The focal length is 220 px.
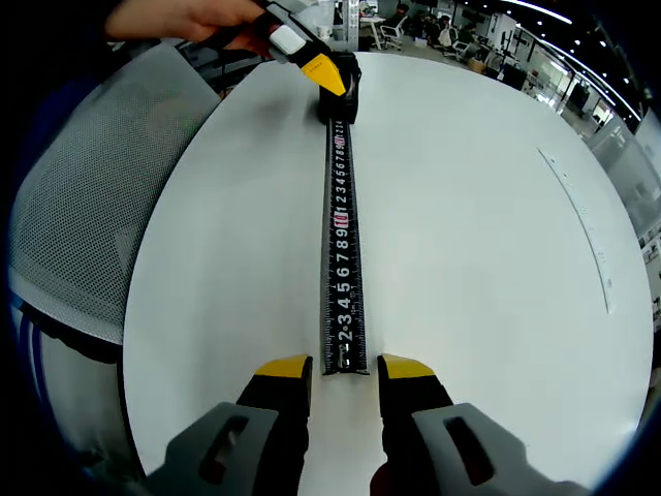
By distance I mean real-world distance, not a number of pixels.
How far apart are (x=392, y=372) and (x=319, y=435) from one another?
75 mm

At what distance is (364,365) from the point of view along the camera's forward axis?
10.8 centimetres

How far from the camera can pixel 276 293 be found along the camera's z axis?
0.478 feet

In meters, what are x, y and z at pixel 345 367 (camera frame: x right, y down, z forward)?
(0.004, 0.060, 0.106)

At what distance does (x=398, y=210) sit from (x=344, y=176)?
52mm

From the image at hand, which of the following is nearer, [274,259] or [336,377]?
[336,377]

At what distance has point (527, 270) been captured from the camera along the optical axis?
0.145 m

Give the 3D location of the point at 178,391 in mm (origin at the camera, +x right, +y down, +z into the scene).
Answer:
(-126, 108, 112)

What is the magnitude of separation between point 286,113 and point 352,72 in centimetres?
11.0

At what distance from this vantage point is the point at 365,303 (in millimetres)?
141

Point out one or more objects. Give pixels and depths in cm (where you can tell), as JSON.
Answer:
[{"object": "dark blade", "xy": [345, 239], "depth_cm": 14.7}, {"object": "case", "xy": [347, 93], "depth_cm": 19.7}, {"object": "grey mesh chair", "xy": [83, 207]}]

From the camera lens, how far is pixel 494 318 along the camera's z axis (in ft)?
0.428

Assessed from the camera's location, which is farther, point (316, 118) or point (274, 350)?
point (316, 118)

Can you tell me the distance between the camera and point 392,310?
0.454 ft

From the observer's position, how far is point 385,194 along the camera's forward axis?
0.179m

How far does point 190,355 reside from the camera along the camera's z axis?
0.411ft

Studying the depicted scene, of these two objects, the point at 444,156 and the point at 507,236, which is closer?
the point at 507,236

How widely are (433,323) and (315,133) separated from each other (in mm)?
222
